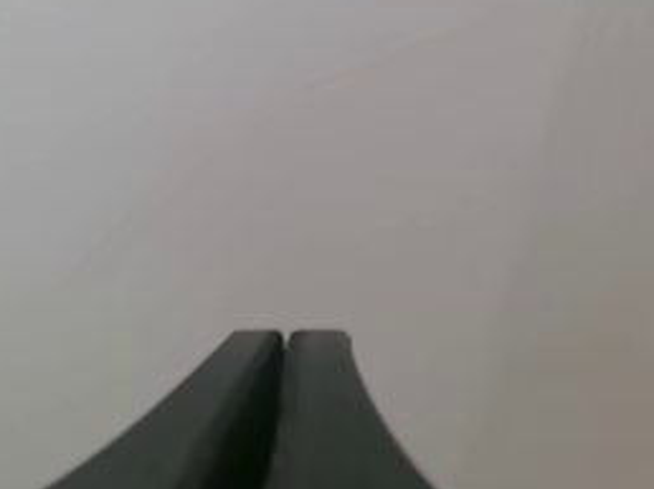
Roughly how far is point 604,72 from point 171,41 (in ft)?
0.79

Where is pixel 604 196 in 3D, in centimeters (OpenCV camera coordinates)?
(15.9, -2.8, 55.9)

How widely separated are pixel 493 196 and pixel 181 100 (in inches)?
7.02

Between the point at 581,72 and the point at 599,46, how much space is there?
0.058 feet

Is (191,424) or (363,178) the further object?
(363,178)

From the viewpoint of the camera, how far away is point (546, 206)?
1.804 ft

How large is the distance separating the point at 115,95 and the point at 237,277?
11.1cm

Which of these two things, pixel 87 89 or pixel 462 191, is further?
pixel 462 191

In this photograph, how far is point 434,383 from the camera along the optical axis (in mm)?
560

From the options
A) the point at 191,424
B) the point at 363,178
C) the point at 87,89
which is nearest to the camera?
the point at 191,424

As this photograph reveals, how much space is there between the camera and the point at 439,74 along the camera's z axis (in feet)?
1.67

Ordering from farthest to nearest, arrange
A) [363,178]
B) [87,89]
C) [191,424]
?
[363,178]
[87,89]
[191,424]

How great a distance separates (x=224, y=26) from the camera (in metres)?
0.47

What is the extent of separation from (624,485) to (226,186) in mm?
319

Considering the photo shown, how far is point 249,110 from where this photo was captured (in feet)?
1.59

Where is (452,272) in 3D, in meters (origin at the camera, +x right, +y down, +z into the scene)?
(0.069, 0.014, 0.544)

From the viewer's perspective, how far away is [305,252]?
0.52m

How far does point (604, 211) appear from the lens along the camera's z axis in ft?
1.84

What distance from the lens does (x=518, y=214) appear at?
54.6 centimetres

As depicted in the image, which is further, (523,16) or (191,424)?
(523,16)

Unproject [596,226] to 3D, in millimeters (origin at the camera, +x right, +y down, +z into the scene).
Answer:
(156, -11, 563)

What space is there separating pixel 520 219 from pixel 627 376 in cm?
12.9

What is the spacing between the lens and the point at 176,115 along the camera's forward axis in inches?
18.71
